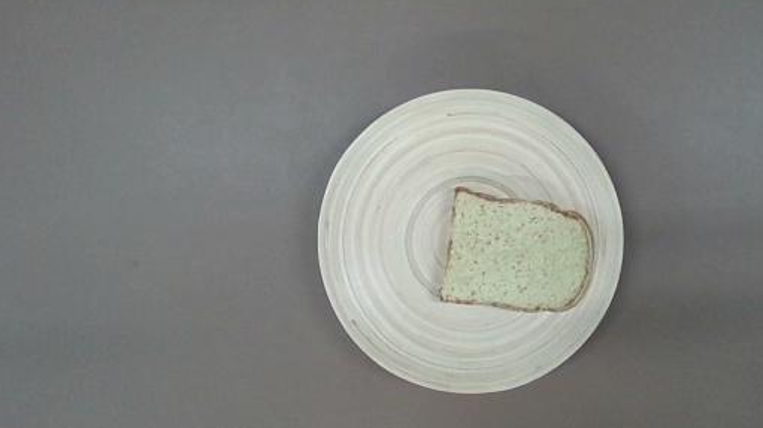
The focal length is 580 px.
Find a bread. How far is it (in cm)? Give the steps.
Location: (520, 254)
Edges: (449, 244), (588, 265)
Apparent span = sqrt((588 - 449)^2 + (265 - 244)^2) = 141 px
True span ≈ 13.9 cm
Distance = focal length * true span / apparent span = 580 * 13.9 / 141 = 57.2 cm
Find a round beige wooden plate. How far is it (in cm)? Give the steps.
Location: (490, 142)
Edges: (318, 240), (621, 240)
Apparent span = 621 - 318 = 303 px
True span ≈ 30.0 cm
Distance = focal length * true span / apparent span = 580 * 30.0 / 303 = 57.4 cm
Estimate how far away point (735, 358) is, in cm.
61.6
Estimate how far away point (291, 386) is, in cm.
63.2
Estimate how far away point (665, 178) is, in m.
0.596
